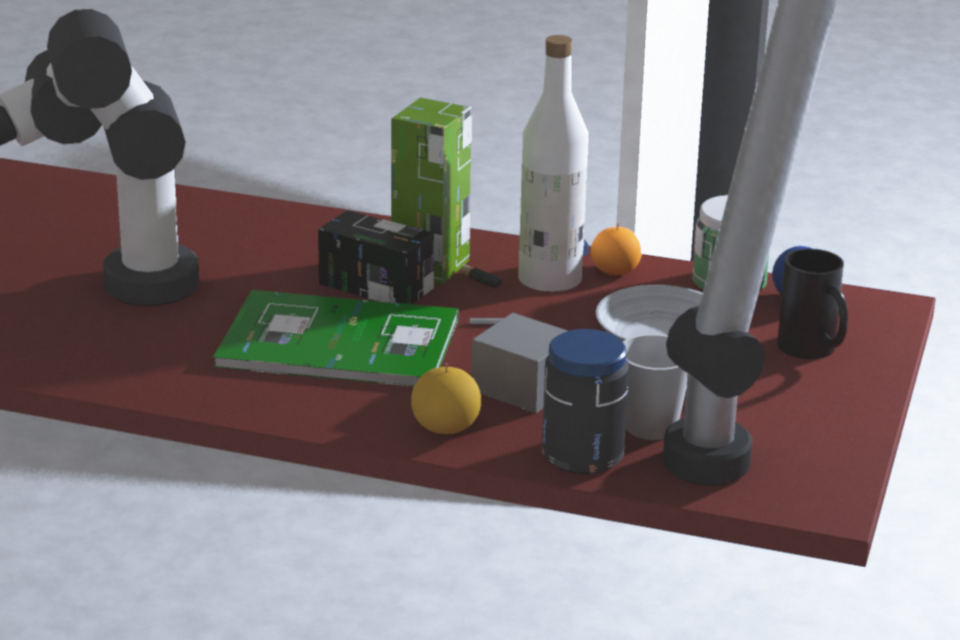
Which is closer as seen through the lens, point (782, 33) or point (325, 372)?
point (782, 33)

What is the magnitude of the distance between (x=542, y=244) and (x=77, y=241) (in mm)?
581

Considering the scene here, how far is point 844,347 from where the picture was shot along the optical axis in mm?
2429

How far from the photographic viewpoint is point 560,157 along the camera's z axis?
8.074 feet

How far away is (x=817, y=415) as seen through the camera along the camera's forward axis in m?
2.291

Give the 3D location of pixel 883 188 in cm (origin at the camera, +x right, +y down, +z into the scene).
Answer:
(95.7, -31.2, 508.8)

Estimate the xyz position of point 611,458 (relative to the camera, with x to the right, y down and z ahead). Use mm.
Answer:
(133, 140, 2173)

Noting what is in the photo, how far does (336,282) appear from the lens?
8.296 ft

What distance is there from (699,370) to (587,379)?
0.111 m

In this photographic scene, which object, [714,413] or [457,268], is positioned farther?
[457,268]

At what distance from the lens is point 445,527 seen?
3.756m

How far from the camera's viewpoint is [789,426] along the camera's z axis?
7.445 feet

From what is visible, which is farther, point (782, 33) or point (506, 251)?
point (506, 251)

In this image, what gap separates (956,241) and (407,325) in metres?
2.675

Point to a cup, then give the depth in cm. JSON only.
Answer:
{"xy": [652, 387], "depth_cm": 220.1}

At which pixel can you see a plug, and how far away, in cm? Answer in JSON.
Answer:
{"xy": [481, 276], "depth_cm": 254.9}

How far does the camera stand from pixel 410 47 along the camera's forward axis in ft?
19.269

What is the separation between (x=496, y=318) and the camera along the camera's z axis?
2461mm

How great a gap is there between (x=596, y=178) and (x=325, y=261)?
2639 mm
